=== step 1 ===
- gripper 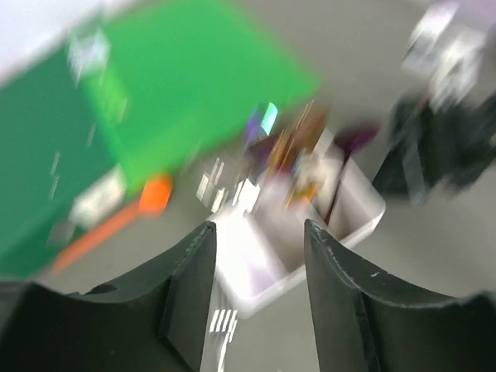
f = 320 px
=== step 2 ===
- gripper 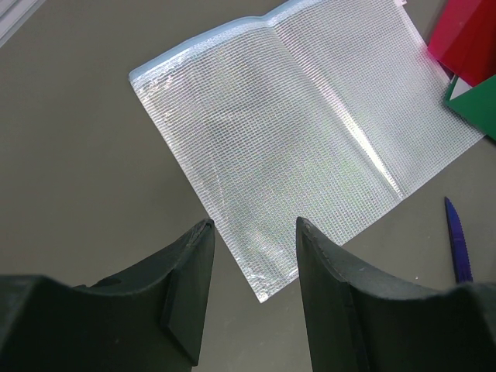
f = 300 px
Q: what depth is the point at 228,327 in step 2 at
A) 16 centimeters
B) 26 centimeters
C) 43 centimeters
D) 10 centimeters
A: B
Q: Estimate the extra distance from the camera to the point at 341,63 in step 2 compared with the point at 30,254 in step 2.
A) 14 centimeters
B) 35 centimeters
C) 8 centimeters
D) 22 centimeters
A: C
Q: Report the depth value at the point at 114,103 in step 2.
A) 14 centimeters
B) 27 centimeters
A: B
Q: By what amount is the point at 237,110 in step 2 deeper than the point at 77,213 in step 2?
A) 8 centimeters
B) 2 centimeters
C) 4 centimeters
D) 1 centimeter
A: C
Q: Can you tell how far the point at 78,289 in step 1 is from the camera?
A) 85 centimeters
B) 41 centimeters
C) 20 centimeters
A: B
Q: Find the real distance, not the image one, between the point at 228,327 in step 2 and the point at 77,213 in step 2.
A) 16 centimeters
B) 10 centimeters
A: A
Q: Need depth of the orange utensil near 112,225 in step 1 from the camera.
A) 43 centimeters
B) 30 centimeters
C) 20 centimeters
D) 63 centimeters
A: A
